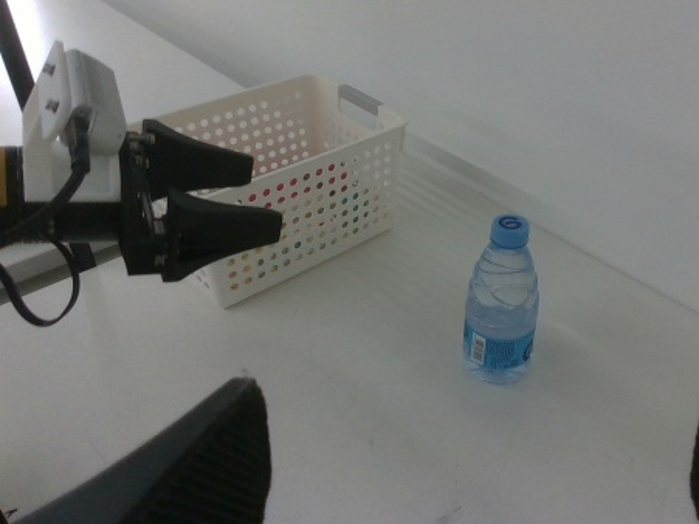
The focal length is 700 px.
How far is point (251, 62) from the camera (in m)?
1.22
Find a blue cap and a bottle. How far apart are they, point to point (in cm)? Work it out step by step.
Blue cap: at (512, 227), depth: about 56.3 cm
Bottle: at (501, 301), depth: about 58.3 cm
Difference across the image: about 6.2 cm
Depth difference = 58.3 - 56.3 = 2.0 cm
Distance = sqrt(difference across the image^2 + depth difference^2) = sqrt(6.2^2 + 2.0^2) = 6.5 cm
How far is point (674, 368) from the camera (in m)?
0.67
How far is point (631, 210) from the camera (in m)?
0.75
